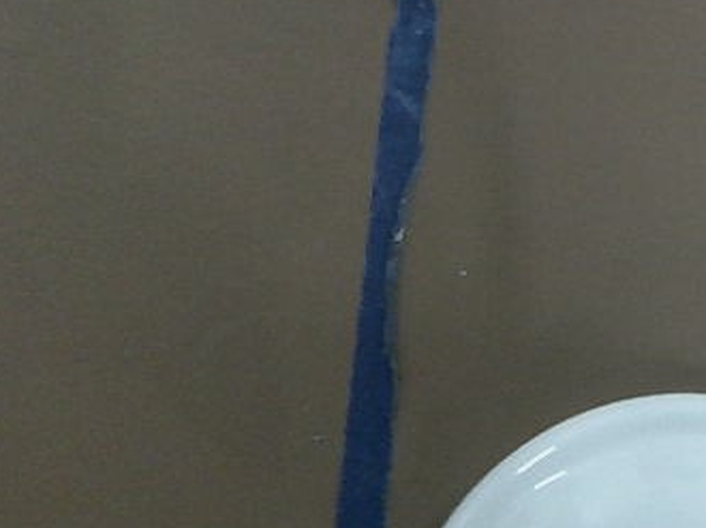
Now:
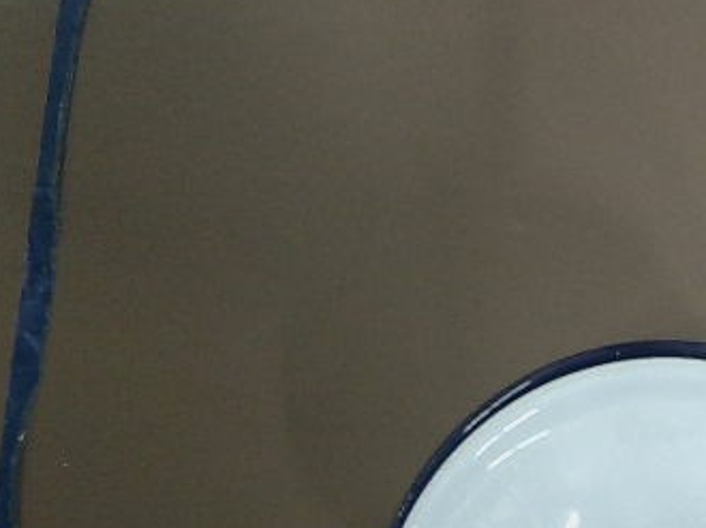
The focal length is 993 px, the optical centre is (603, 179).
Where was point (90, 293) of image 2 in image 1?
[488, 38]
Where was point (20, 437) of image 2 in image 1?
[398, 235]
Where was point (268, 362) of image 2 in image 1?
out of view
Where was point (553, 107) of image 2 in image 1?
out of view
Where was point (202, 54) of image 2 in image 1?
out of view
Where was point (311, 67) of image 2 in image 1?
out of view
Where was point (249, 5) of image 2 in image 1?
out of view
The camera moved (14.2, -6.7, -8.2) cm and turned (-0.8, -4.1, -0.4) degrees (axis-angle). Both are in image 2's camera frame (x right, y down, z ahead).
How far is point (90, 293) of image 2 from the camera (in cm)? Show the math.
Same point in image 1: (488, 38)
Lens distortion: small
With the camera's turn undone = (488, 38) rotated by (0.8, 4.1, 0.4) degrees = (560, 24)
Parallax in x = 560 - 90 = 470 px
Pixels from centre = 560 - 603 = -43 px
Depth = (focal length * move right - pixels from centre * move ahead) / parallax = (993 * 14.2 - (-43) * (-8.2)) / 470 = (14100.6 - 352.6) / 470 = 13748 / 470 = 29.3 cm
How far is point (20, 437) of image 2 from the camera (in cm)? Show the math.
Same point in image 1: (398, 235)
Lens distortion: small
With the camera's turn undone = (398, 235) rotated by (0.8, 4.1, 0.4) degrees = (471, 219)
Parallax in x = 471 - 20 = 451 px
Pixels from centre = 471 - 603 = -132 px
Depth = (focal length * move right - pixels from centre * move ahead) / parallax = (993 * 14.2 - (-132) * (-8.2)) / 451 = (14100.6 - 1082.4) / 451 = 13018.2 / 451 = 28.9 cm
